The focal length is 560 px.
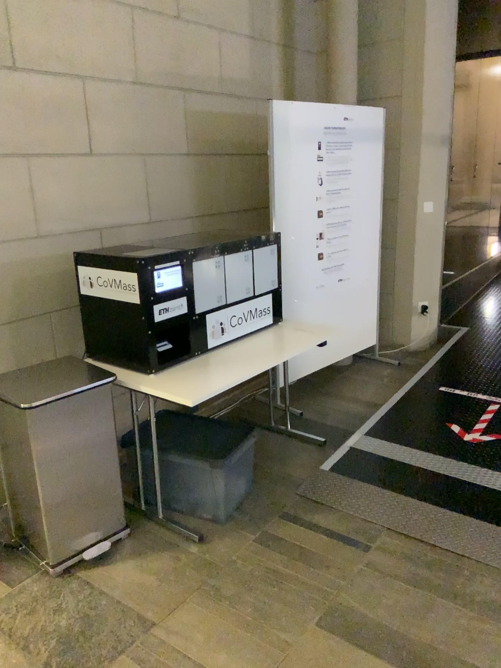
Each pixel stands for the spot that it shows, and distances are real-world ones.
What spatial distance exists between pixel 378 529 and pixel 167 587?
3.08 ft

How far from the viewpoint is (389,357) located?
4551mm

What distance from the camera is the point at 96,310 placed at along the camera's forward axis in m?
2.52

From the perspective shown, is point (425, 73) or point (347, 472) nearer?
point (347, 472)

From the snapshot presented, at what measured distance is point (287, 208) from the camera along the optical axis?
11.5 feet

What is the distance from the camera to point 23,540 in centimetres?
243

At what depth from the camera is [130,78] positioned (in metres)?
3.14

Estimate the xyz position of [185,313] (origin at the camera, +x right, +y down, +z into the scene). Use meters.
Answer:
(-0.29, -0.06, 2.55)

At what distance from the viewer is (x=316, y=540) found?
7.86 feet

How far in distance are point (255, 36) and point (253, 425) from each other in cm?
276

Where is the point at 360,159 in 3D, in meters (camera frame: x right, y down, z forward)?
(0.80, -1.21, 4.01)

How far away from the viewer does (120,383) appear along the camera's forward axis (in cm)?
238

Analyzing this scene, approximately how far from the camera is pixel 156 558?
233 centimetres

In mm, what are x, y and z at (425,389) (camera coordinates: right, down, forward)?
(1200, 424, 3789)

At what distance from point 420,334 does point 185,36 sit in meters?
2.92

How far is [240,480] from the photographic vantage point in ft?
8.50

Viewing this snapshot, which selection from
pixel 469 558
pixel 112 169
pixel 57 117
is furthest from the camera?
pixel 112 169

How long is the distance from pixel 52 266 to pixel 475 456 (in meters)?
2.42

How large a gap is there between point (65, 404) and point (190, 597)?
34.4 inches

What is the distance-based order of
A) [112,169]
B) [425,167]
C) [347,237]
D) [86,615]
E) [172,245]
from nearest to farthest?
[86,615] → [112,169] → [172,245] → [347,237] → [425,167]

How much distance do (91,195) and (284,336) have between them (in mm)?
1304

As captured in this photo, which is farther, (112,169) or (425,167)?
(425,167)

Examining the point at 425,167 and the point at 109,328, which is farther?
the point at 425,167
